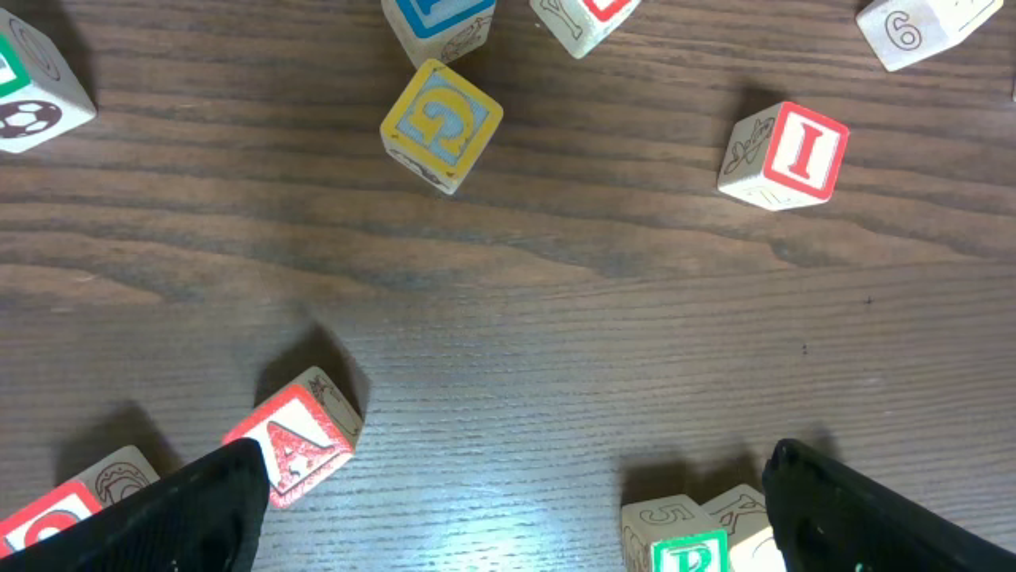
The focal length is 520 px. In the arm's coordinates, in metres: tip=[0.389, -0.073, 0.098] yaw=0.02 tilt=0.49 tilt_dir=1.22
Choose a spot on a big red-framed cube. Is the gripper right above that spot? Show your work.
Big red-framed cube: at (69, 506)
Where the gripper would land: (457, 373)
Gap right in the image: about -0.117 m
Gap up in the image: about -0.033 m
Image right, in the arm's axes = (cos(yaw), sin(yaw)) = (cos(0.02), sin(0.02)) = (1.000, 0.020)
Image up, in the arm's axes = (-sin(yaw), cos(yaw)) = (-0.020, 1.000)
Move = gap right * image right + gap up * image up = -0.117 * (1.000, 0.020) + (-0.033) * (-0.020, 1.000) = (-0.116, -0.035) m
Goal = tip + move = (0.389, -0.073) + (-0.116, -0.035) = (0.273, -0.108) m
Length of the move = sqrt((-0.116)^2 + (-0.035)^2) = 0.121 m
Lined up (within 0.02 m)? 0.121 >= 0.02, so no
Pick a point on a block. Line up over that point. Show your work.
Block: at (788, 142)
Where the gripper would land: (457, 373)
Gap right in the image: about 0.117 m
Gap up in the image: about 0.089 m
Image right, in the arm's axes = (cos(yaw), sin(yaw)) = (cos(0.02), sin(0.02)) = (1.000, 0.020)
Image up, in the arm's axes = (-sin(yaw), cos(yaw)) = (-0.020, 1.000)
Move = gap right * image right + gap up * image up = 0.117 * (1.000, 0.020) + 0.089 * (-0.020, 1.000) = (0.115, 0.091) m
Goal = tip + move = (0.389, -0.073) + (0.115, 0.091) = (0.504, 0.018) m
Length of the move = sqrt(0.115^2 + 0.091^2) = 0.147 m
Lined up to begin with (within 0.02 m)? 0.147 >= 0.02, so no
